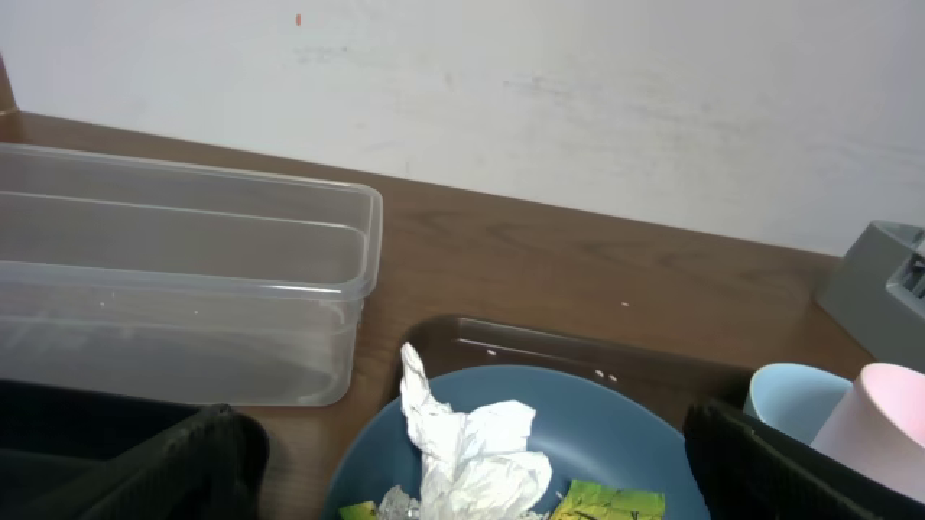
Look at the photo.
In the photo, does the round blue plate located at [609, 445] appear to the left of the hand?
no
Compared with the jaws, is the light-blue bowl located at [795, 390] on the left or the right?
Right, no doubt.
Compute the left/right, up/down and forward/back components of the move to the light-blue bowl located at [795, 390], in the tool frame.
It's 23.3 cm right, 15.4 cm down and 18.4 cm forward in the gripper's frame.
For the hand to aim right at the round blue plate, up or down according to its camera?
Down, in the image.
